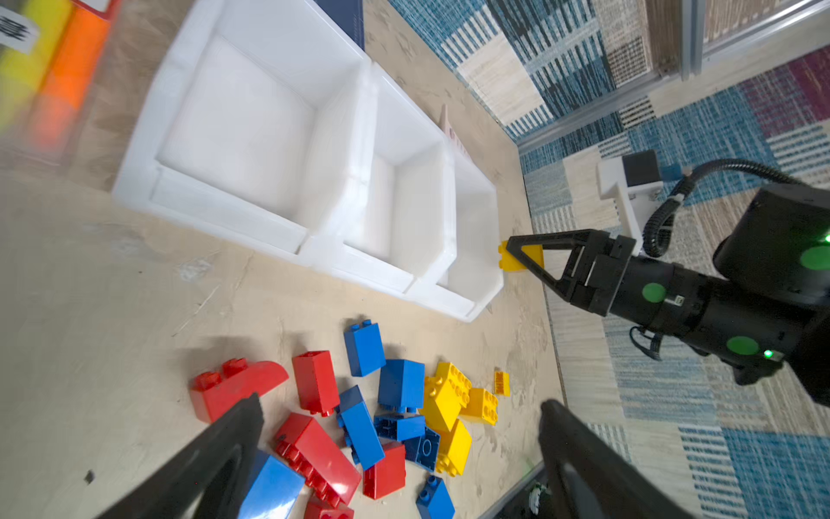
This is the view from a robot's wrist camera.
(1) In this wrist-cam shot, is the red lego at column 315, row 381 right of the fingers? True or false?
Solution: False
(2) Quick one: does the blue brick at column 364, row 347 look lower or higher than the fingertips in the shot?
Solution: In the shot, the blue brick at column 364, row 347 appears higher than the fingertips.
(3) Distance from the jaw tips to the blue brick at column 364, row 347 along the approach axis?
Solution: Roughly 14.3cm.
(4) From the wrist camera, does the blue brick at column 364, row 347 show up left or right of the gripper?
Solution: Should be left.
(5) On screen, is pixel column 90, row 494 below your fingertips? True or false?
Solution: True.
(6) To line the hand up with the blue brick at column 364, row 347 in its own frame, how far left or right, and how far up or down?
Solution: It's 2.9cm left and 10.8cm down.
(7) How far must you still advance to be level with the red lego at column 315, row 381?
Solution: 9.1cm from the fingertips.
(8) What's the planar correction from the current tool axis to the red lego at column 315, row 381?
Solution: It's 5.9cm left and 8.8cm down in the gripper's frame.
